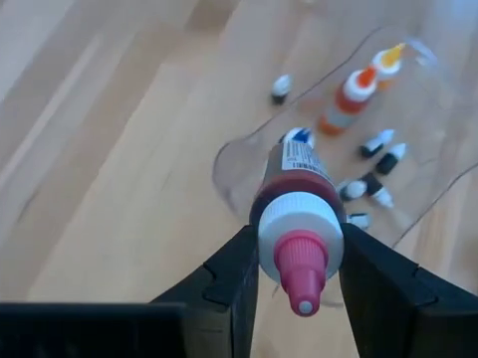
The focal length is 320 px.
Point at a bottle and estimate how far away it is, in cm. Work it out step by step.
Pixel: (357, 89)
Edge pixels: (336, 92), (363, 108)
Apparent size = √((363 − 336)² + (108 − 92)²) = 31 px
Real size ≈ 3.4 cm
Distance = focal length × real size ÷ apparent size = 320 × 3.4 ÷ 31 = 35.1 cm
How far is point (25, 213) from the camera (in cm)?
34.5
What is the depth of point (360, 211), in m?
0.392
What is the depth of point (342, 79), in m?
0.434
